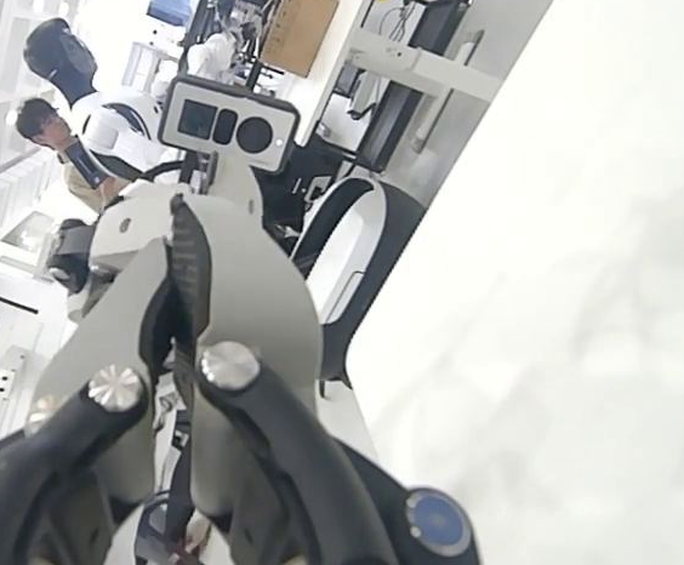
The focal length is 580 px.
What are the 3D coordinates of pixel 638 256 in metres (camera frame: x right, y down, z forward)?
(0.143, -0.016, 0.334)

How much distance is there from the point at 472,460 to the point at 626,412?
0.346 feet

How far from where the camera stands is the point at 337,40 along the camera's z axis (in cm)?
137.0

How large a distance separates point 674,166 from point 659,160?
10mm

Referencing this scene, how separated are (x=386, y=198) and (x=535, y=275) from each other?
135.3cm

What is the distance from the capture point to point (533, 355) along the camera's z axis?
0.374 metres

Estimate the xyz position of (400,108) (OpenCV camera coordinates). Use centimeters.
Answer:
(21.8, -71.7, 232.7)

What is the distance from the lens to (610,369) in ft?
1.068

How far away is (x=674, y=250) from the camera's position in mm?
318

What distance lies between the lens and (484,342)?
0.419 m

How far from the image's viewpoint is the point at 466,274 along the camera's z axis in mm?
462

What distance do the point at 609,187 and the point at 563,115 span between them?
0.276 ft

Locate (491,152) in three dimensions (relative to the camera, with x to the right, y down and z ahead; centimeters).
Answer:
(11.3, -10.9, 48.7)

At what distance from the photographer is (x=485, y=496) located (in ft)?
1.202

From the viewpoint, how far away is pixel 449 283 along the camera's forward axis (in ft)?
1.578

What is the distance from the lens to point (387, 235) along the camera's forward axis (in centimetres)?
165.7

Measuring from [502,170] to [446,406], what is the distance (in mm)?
185
